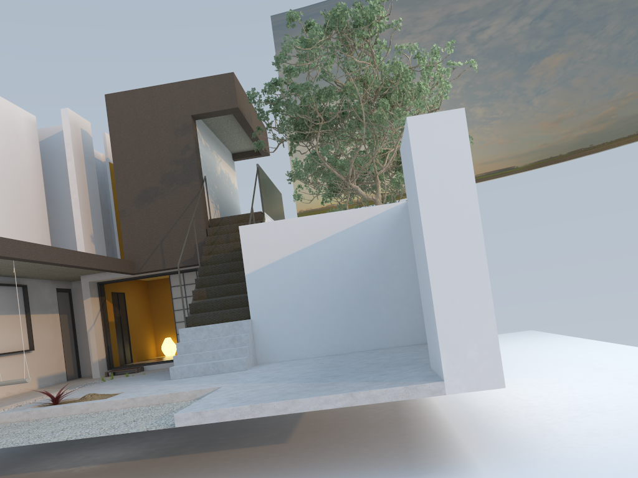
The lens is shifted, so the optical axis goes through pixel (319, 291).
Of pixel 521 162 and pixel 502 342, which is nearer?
pixel 502 342

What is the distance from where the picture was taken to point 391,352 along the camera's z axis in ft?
25.4

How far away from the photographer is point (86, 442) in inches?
320

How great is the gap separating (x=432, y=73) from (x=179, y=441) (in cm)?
790

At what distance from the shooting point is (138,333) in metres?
13.7

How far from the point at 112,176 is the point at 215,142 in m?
2.77

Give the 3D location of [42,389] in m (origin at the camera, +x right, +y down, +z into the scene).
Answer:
(-5.27, 1.88, 10.50)

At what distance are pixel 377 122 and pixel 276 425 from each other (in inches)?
236

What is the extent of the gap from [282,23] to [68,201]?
15.1m

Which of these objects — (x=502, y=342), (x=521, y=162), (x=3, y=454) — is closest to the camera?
(x=3, y=454)

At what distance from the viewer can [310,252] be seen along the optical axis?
875 cm

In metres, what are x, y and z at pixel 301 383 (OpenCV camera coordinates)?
(-0.18, 0.96, 5.66)

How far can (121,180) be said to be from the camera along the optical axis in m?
11.3

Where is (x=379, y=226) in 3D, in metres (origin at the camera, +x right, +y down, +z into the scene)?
(0.96, -1.02, 8.66)

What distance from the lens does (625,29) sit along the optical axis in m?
17.6

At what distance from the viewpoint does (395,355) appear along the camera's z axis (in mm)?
7240

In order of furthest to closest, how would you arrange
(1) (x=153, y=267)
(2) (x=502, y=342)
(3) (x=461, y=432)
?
(2) (x=502, y=342), (1) (x=153, y=267), (3) (x=461, y=432)

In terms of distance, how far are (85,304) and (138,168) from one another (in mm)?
3077

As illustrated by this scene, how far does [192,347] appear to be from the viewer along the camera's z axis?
8508mm

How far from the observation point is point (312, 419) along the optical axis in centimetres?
757

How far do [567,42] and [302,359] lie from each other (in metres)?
16.6

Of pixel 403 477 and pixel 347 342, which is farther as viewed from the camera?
pixel 347 342

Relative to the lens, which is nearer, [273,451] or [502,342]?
[273,451]
